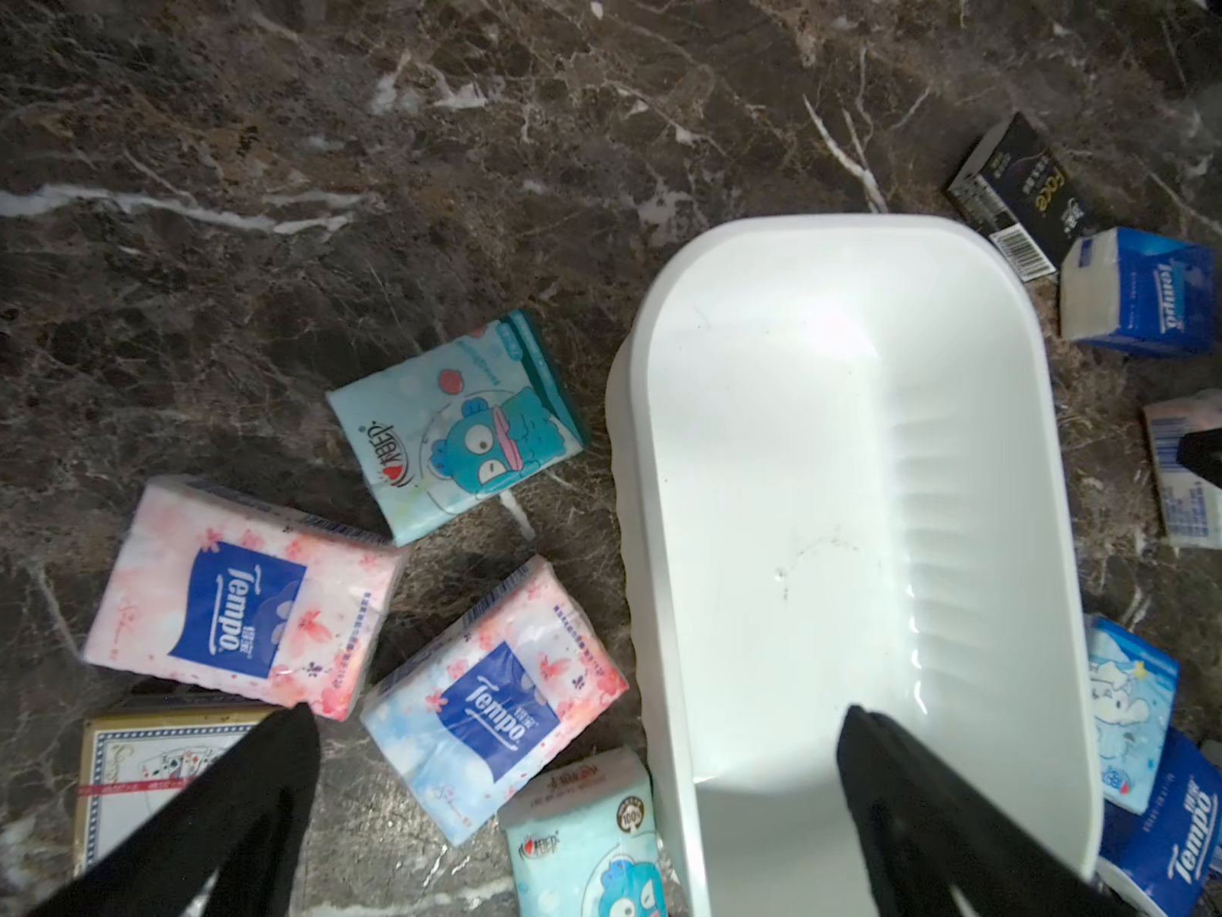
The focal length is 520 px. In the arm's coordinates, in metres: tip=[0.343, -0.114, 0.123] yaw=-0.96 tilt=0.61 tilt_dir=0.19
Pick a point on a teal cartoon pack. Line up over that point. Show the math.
Teal cartoon pack: at (456, 425)
Spot straight below the gripper: (524, 627)
Error right in the picture ≈ -0.023 m
Error up in the picture ≈ 0.063 m
Picture right, in the arm's axes = (cos(yaw), sin(yaw)) = (cos(-0.96), sin(-0.96)) = (0.574, -0.819)
Picture up, in the arm's axes = (-sin(yaw), cos(yaw)) = (0.819, 0.574)
Move = error right × picture right + error up × picture up = -0.023 × (0.574, -0.819) + 0.063 × (0.819, 0.574) = (0.038, 0.055) m
Target = tip + move = (0.343, -0.114) + (0.038, 0.055) = (0.381, -0.059) m
Length of the move = √(0.038² + 0.055²) = 0.067 m
Already lined up (within 0.02 m)? 0.067 ≥ 0.02, so no
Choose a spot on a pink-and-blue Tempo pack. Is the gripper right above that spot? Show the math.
Pink-and-blue Tempo pack: at (496, 698)
Spot straight below the gripper: (524, 627)
Error right in the picture ≈ -0.009 m
Error up in the picture ≈ -0.021 m
Picture right, in the arm's axes = (cos(yaw), sin(yaw)) = (cos(-0.96), sin(-0.96)) = (0.574, -0.819)
Picture up, in the arm's axes = (-sin(yaw), cos(yaw)) = (0.819, 0.574)
Move = error right × picture right + error up × picture up = -0.009 × (0.574, -0.819) + (-0.021) × (0.819, 0.574) = (-0.022, -0.005) m
Target = tip + move = (0.343, -0.114) + (-0.022, -0.005) = (0.321, -0.119) m
Length of the move = √((-0.022)² + (-0.005)²) = 0.023 m
Lined up (within 0.02 m)? 0.023 ≥ 0.02, so no
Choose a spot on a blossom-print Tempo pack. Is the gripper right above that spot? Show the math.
Blossom-print Tempo pack: at (242, 594)
Spot straight below the gripper: (524, 627)
Error right in the picture ≈ -0.083 m
Error up in the picture ≈ 0.014 m
Picture right, in the arm's axes = (cos(yaw), sin(yaw)) = (cos(-0.96), sin(-0.96)) = (0.574, -0.819)
Picture up, in the arm's axes = (-sin(yaw), cos(yaw)) = (0.819, 0.574)
Move = error right × picture right + error up × picture up = -0.083 × (0.574, -0.819) + 0.014 × (0.819, 0.574) = (-0.036, 0.076) m
Target = tip + move = (0.343, -0.114) + (-0.036, 0.076) = (0.307, -0.038) m
Length of the move = √((-0.036)² + 0.076²) = 0.084 m
Lined up (within 0.02 m)? 0.084 ≥ 0.02, so no
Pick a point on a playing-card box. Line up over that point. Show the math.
Playing-card box: at (131, 763)
Spot straight below the gripper: (524, 627)
Error right in the picture ≈ -0.114 m
Error up in the picture ≈ -0.032 m
Picture right, in the arm's axes = (cos(yaw), sin(yaw)) = (cos(-0.96), sin(-0.96)) = (0.574, -0.819)
Picture up, in the arm's axes = (-sin(yaw), cos(yaw)) = (0.819, 0.574)
Move = error right × picture right + error up × picture up = -0.114 × (0.574, -0.819) + (-0.032) × (0.819, 0.574) = (-0.092, 0.075) m
Target = tip + move = (0.343, -0.114) + (-0.092, 0.075) = (0.251, -0.039) m
Length of the move = √((-0.092)² + 0.075²) = 0.119 m
Already lined up (within 0.02 m)? 0.119 ≥ 0.02, so no
